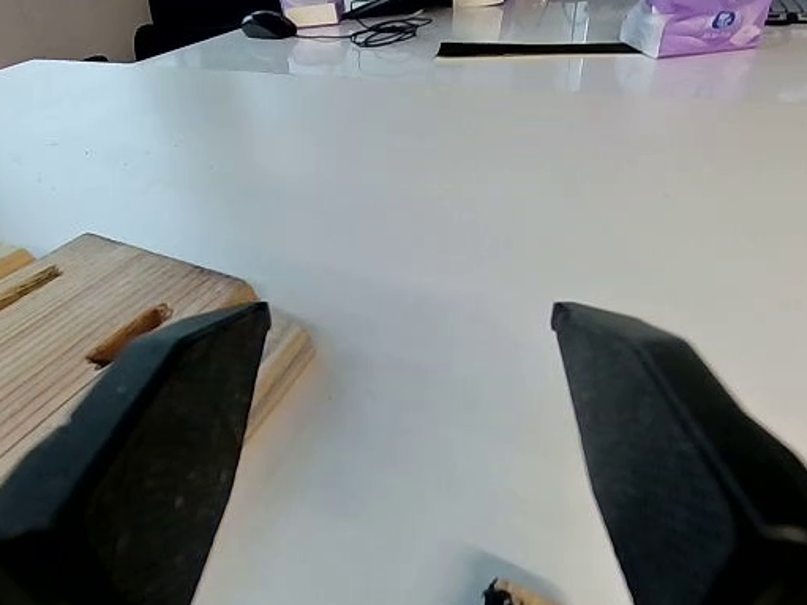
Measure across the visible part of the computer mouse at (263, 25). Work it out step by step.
True span ≈ 9.2 cm
Edge pixels: (240, 25), (294, 25)
Span in pixels = 294 - 240 = 54 px
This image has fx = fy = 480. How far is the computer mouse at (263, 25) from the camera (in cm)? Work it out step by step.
Depth = focal length × true span / span in pixels = 480 × 9.2 / 54 = 81.8 cm
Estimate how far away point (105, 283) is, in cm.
24.5
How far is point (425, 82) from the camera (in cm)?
54.1
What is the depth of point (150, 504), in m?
0.063
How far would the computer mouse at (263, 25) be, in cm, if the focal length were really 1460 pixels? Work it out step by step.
Depth = focal length × true span / span in pixels = 1460 × 9.2 / 54 = 248.7 cm
